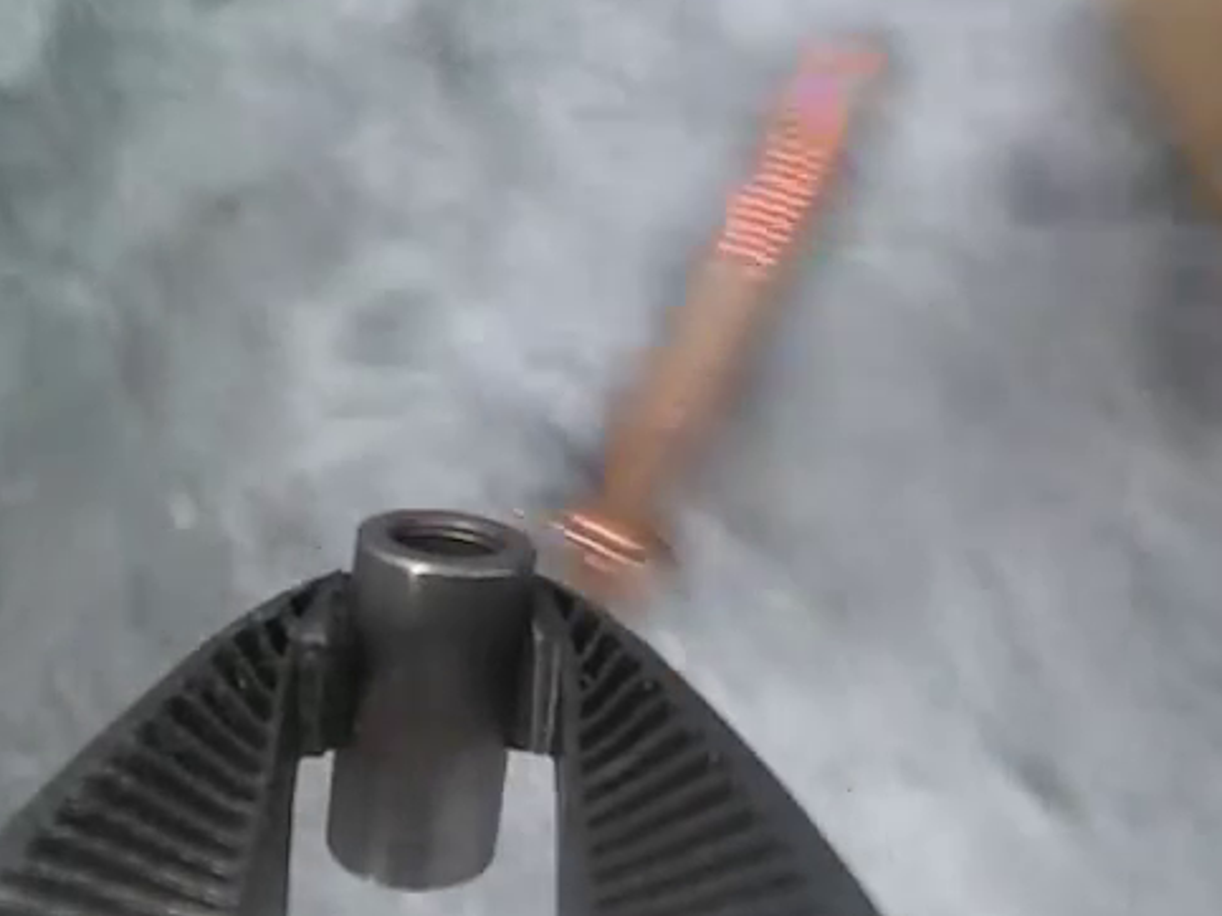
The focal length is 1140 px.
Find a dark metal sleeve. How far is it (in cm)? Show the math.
Location: (426, 712)
Edge pixels: (416, 890), (454, 512)
Size in the image = √((454 - 416)² + (890 - 512)²) = 380 px
Actual size ≈ 4.0 cm
Depth = focal length × actual size / size in the image = 1140 × 4.0 / 380 = 12.0 cm
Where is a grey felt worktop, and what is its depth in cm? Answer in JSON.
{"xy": [56, 201], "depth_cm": 14.8}
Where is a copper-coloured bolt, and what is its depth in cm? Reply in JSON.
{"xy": [712, 315], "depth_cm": 14.9}
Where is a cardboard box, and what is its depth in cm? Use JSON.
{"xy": [1218, 49], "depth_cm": 13.7}
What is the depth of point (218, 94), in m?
0.143
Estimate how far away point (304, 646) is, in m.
0.114
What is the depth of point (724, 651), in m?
0.162
